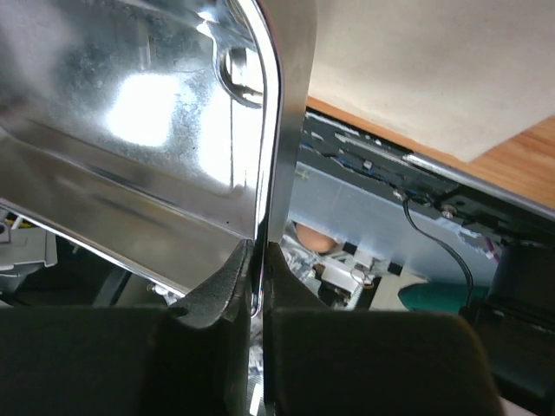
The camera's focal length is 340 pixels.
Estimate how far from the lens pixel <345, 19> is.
6.3 in.
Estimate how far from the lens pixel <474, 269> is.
19.6 in.
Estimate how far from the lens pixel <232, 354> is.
2.6 in.
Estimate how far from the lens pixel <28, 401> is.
1.1 in.
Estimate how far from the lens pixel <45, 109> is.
8.9 in.
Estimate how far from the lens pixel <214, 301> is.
3.2 in.
